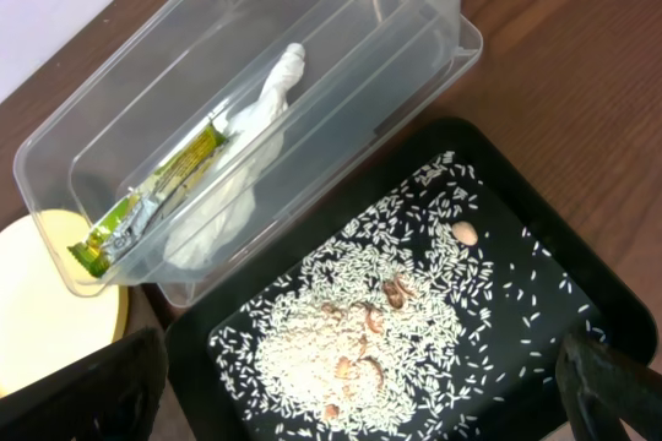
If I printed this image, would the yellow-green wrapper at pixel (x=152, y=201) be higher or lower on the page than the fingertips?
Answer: In the image, the yellow-green wrapper at pixel (x=152, y=201) appears higher than the fingertips.
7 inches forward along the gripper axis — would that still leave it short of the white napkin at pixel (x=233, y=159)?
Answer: No.
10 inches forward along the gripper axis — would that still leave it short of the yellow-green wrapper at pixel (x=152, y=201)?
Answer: No.
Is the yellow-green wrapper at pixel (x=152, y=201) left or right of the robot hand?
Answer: The yellow-green wrapper at pixel (x=152, y=201) is positioned to the gripper's left.
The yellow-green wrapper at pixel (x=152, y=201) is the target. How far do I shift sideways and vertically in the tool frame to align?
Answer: To line the gripper up with the yellow-green wrapper at pixel (x=152, y=201) in its own frame, it should move 5.2 inches to the left and 1.0 inches down.
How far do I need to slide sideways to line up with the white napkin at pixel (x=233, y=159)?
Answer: Seen from the wrist camera, the white napkin at pixel (x=233, y=159) is offset from the fingertips by 2.8 inches to the left.
